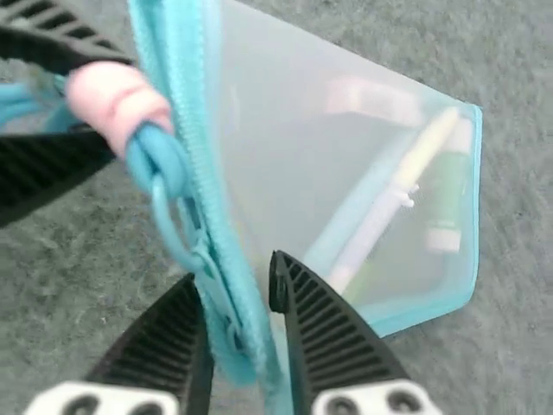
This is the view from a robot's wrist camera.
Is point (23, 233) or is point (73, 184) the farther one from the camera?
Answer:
point (23, 233)
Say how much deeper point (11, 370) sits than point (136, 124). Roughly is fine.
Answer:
91 mm
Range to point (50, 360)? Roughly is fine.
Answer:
190 mm
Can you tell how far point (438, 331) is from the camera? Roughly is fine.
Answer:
235 mm
